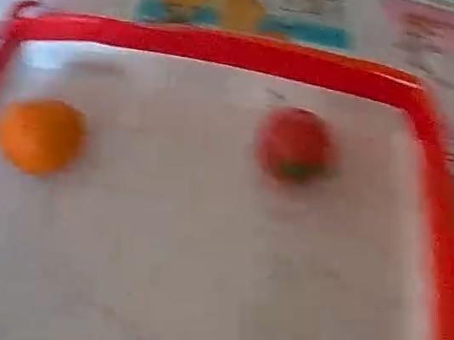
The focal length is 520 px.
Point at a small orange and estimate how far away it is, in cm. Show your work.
Position in the image: (40, 136)
Opposite edges: (35, 99), (44, 174)
Size in the image = √((44 - 35)² + (174 - 99)²) = 76 px
Physical size ≈ 3.0 cm
Distance from the camera = focal length × physical size / size in the image = 520 × 3.0 / 76 = 20.5 cm
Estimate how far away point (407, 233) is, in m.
0.20
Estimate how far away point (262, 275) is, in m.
0.19
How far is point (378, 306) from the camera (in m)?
0.19
